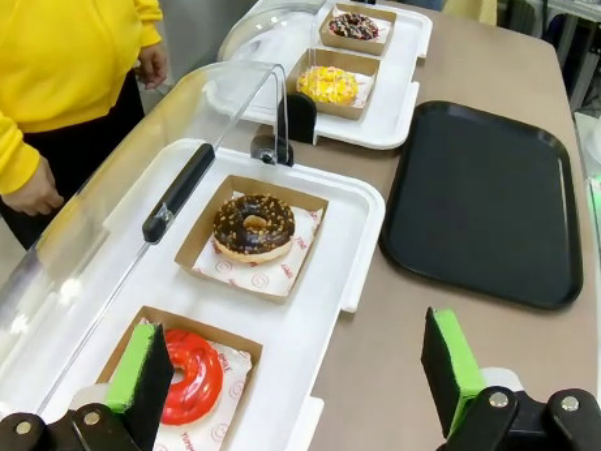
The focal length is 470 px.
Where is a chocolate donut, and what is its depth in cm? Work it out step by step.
Pixel: (252, 224)
Edges: (214, 228), (293, 228)
Apparent size = 293 - 214 = 79 px
Physical size: about 8.9 cm
Depth = focal length * physical size / apparent size = 470 * 8.9 / 79 = 52.9 cm
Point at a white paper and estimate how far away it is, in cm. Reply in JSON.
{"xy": [273, 279], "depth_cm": 50.4}
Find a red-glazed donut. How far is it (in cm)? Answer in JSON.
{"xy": [190, 396], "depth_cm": 38.4}
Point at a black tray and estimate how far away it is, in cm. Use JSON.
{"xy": [481, 220], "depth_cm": 55.9}
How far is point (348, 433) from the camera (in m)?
0.386
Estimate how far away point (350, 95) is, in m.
0.702
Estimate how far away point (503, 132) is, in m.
0.681
